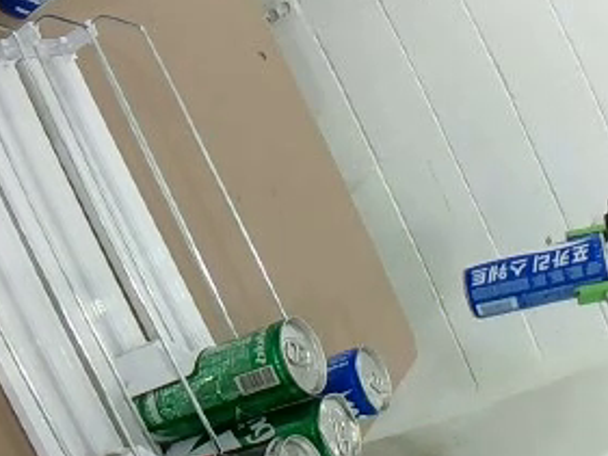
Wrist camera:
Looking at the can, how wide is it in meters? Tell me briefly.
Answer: A grasp on the can requires a jaw opening of about 0.049 m.
